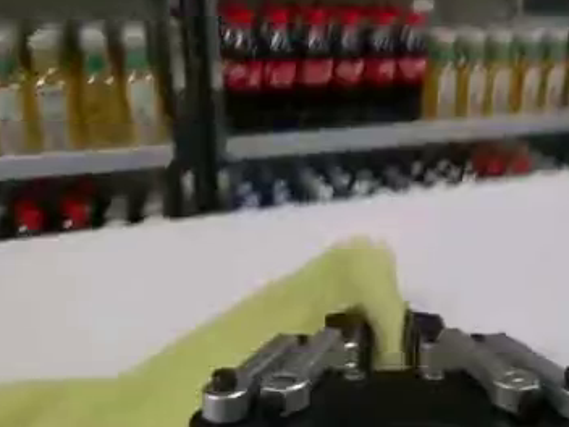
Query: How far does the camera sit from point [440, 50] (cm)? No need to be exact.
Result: 109 centimetres
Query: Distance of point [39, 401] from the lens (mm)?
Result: 299 millimetres
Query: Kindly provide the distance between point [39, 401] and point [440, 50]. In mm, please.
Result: 1015 millimetres
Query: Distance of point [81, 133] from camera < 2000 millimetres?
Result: yes
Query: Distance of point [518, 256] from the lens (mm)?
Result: 453 millimetres
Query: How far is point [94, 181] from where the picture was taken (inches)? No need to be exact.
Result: 45 inches
